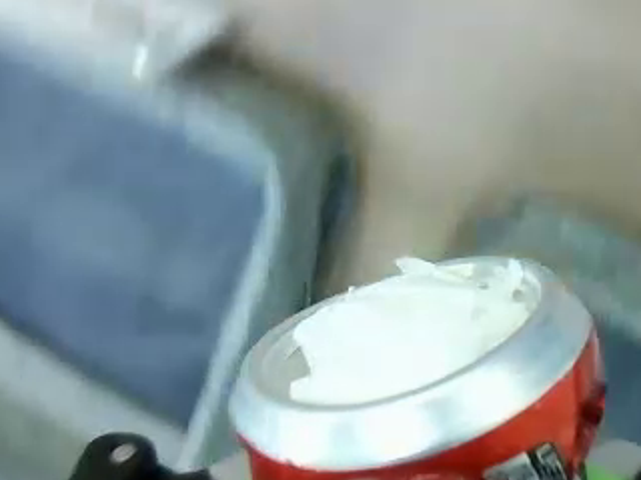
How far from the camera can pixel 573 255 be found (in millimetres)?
263

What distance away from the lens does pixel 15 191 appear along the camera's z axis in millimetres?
385

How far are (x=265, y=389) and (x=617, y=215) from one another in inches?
9.54

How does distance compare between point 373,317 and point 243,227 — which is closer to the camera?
point 373,317

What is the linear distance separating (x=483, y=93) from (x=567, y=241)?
0.08 m

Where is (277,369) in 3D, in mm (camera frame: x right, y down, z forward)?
(-7, 20, 114)

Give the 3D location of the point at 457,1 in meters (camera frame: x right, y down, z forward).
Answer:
(0.057, -0.102, 0.296)

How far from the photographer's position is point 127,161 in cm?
35.8

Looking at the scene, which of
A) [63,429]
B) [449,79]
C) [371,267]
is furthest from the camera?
[63,429]

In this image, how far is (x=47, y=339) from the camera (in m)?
0.41

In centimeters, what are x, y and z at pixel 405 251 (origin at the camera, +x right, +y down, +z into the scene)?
(3.9, 0.5, 33.7)

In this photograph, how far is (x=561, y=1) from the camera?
28.3 centimetres

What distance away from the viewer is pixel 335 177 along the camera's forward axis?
31.9cm

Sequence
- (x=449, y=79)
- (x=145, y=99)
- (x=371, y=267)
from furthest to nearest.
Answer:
(x=371, y=267) > (x=449, y=79) > (x=145, y=99)

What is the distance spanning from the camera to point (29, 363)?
40.2cm

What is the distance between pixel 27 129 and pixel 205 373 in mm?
162

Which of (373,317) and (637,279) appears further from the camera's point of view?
(637,279)

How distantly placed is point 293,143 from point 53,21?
115mm

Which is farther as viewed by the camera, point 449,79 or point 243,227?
point 243,227

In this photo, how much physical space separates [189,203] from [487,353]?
27.4cm

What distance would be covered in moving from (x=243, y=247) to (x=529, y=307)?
26.0 cm

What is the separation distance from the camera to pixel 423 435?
0.09m

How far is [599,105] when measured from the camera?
0.29 meters
